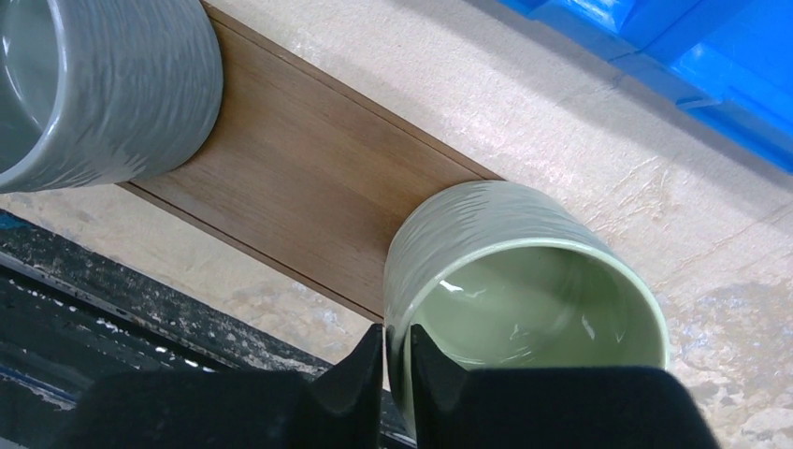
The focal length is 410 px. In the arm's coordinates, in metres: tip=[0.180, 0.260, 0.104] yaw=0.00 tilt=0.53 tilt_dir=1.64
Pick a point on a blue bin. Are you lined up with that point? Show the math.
Blue bin: at (703, 49)
Going straight down, the gripper lands at: (404, 257)
Gap right in the image ≈ 0.119 m
Gap up in the image ≈ 0.101 m
Image right, in the arm's axes = (cos(yaw), sin(yaw)) = (cos(0.00), sin(0.00)) = (1.000, 0.000)
Image up, in the arm's axes = (-sin(yaw), cos(yaw)) = (0.000, 1.000)
Move = gap right × image right + gap up × image up = 0.119 × (1.000, 0.000) + 0.101 × (0.000, 1.000) = (0.119, 0.101) m
Goal = tip + move = (0.180, 0.260) + (0.119, 0.101) = (0.299, 0.361) m
Distance to move = √(0.119² + 0.101²) = 0.156 m
Lined up (within 0.02 m)? 0.156 ≥ 0.02, so no
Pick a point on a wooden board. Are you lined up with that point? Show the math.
Wooden board: at (312, 172)
Going straight down, the gripper lands at: (404, 257)
Gap right in the image ≈ -0.046 m
Gap up in the image ≈ 0.052 m
Image right, in the arm's axes = (cos(yaw), sin(yaw)) = (cos(0.00), sin(0.00)) = (1.000, 0.000)
Image up, in the arm's axes = (-sin(yaw), cos(yaw)) = (0.000, 1.000)
Move = gap right × image right + gap up × image up = -0.046 × (1.000, 0.000) + 0.052 × (0.000, 1.000) = (-0.046, 0.052) m
Goal = tip + move = (0.180, 0.260) + (-0.046, 0.052) = (0.134, 0.312) m
Distance to move = √((-0.046)² + 0.052²) = 0.069 m
Lined up (within 0.02 m)? 0.069 ≥ 0.02, so no
